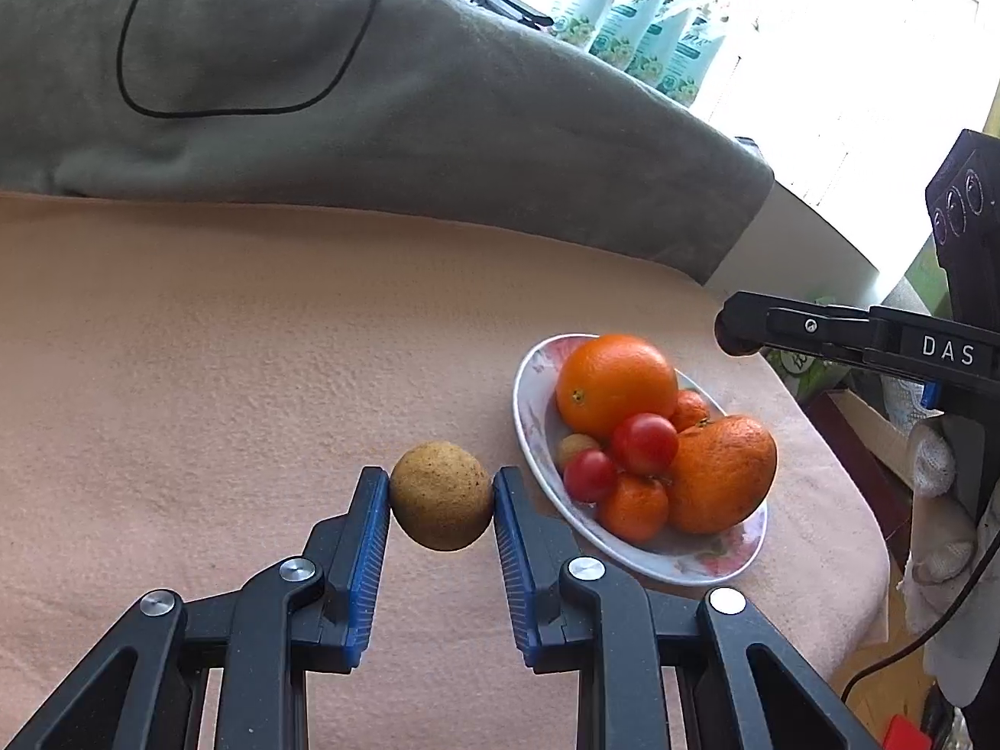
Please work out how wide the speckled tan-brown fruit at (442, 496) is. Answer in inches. 1.1 in
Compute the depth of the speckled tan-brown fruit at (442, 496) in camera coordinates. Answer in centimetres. 11.1 cm
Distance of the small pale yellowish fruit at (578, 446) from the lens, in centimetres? 23.0 cm
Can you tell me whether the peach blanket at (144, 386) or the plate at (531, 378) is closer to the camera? the peach blanket
